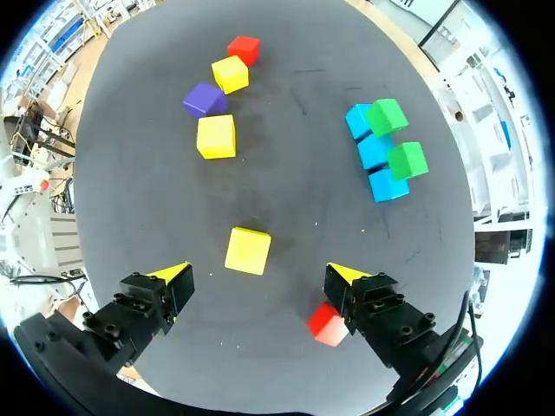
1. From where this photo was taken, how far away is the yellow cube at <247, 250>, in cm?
13.0
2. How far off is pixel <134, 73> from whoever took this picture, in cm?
17.6
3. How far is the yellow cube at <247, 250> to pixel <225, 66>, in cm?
17.9
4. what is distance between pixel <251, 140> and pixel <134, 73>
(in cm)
23.8
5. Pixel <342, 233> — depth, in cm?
16.6
